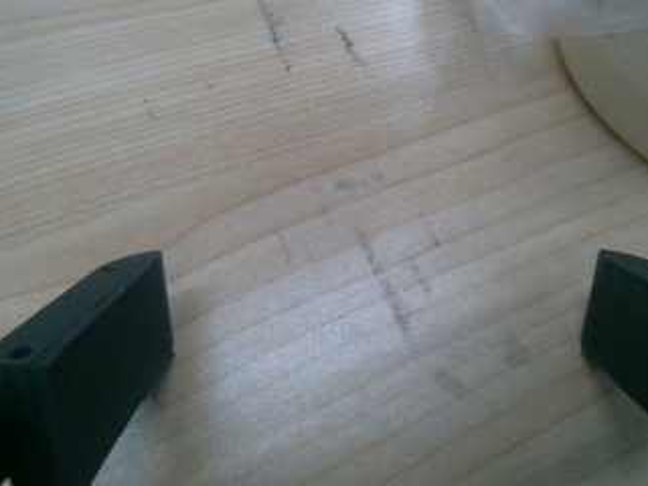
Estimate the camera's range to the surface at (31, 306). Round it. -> 0.12 m
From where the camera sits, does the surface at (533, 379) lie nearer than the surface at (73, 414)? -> nope
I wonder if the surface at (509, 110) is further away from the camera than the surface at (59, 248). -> yep
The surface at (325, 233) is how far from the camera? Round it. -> 0.12 m
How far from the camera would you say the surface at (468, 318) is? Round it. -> 0.11 m
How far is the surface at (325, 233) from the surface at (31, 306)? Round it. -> 0.08 m
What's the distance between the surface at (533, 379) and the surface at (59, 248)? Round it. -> 0.13 m
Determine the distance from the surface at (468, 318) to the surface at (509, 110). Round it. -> 0.07 m
